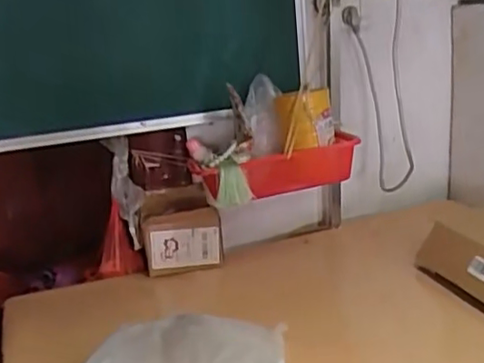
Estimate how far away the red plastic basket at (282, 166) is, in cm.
113.7
